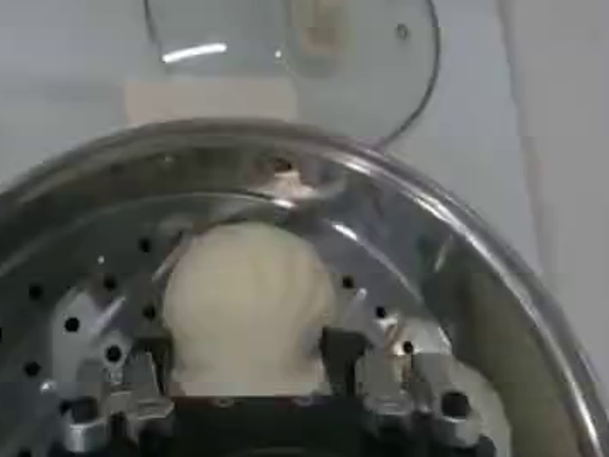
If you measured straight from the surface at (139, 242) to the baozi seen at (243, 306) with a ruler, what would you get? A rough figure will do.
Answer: 3 in
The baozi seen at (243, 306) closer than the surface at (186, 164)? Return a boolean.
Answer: true
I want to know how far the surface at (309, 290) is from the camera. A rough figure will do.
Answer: 8 in
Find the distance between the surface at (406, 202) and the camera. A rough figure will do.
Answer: 10 in
